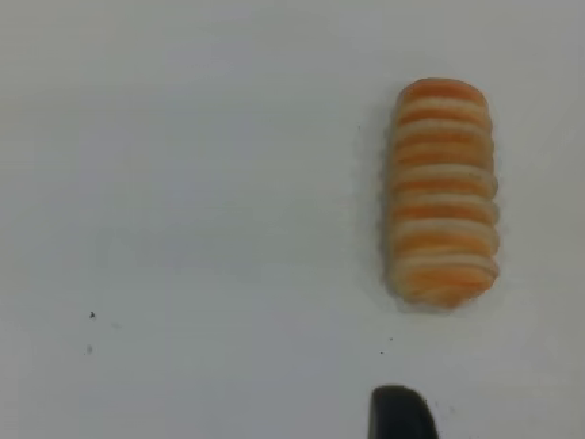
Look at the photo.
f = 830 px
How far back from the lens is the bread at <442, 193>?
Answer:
About 47.6 cm.
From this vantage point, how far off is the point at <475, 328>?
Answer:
About 47.9 cm.
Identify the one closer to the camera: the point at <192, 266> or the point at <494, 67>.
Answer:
The point at <192, 266>.
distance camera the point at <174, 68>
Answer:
About 54.2 cm.
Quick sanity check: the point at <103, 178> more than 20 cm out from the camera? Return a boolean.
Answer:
True
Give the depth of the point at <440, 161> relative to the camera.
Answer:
About 48.6 cm.
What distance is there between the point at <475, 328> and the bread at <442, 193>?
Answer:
About 8.0 cm.
